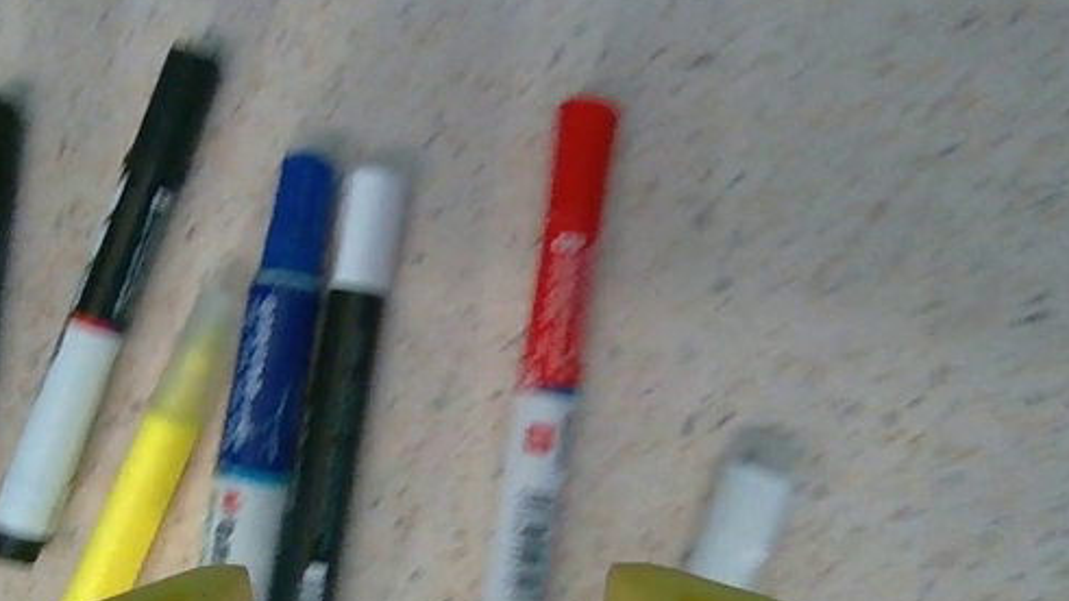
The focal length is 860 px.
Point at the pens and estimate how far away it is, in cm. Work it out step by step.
Position in the image: (286, 332)
Opposite edges: (231, 379), (304, 392)
Size in pixels = sqrt((304 - 231)^2 + (392 - 379)^2) = 74 px
True size: about 1.8 cm
Distance = focal length * true size / size in pixels = 860 * 1.8 / 74 = 20.9 cm
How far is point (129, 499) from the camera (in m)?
0.22
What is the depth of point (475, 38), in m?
0.24
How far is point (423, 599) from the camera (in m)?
0.21
